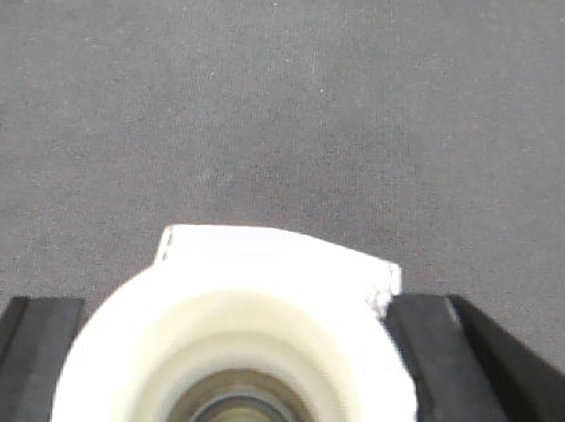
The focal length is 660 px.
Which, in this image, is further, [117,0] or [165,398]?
[117,0]

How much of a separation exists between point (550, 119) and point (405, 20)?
15.2 centimetres

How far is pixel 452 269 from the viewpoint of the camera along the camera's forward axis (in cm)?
49.2

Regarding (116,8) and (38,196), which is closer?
(38,196)

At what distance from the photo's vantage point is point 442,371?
101 millimetres

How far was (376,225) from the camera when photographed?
51.3 centimetres

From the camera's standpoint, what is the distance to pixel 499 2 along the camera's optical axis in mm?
621

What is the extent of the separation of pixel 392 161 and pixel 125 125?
21.2 centimetres

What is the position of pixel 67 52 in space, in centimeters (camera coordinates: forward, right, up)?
(55.5, -18.5, 13.7)

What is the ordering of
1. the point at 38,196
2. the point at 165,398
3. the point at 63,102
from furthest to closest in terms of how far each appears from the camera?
the point at 63,102, the point at 38,196, the point at 165,398

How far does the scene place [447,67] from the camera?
22.72 inches

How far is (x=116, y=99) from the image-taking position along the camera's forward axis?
0.531m

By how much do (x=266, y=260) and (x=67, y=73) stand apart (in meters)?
0.488

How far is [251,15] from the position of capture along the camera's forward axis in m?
0.593

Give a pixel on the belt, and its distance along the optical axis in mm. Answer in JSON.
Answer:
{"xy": [210, 66], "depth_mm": 559}

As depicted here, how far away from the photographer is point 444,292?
476 millimetres

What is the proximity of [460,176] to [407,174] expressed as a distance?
0.132 feet

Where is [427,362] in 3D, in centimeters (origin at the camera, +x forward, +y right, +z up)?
(10.1, 2.1, -2.2)
